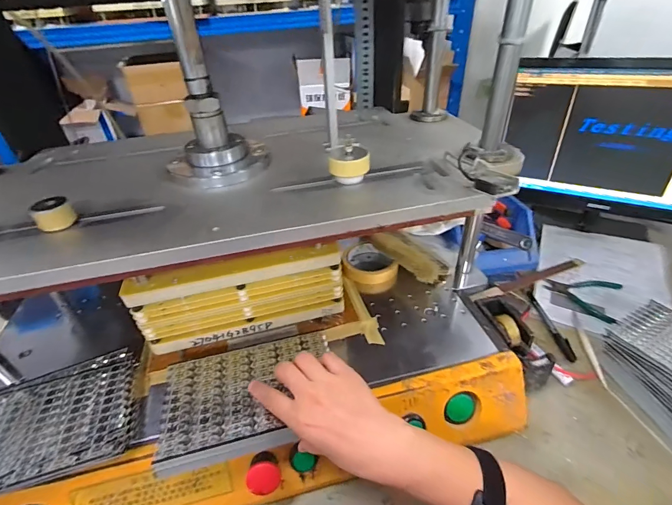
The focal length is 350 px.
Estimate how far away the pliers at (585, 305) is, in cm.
63.4
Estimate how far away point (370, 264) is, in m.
0.572
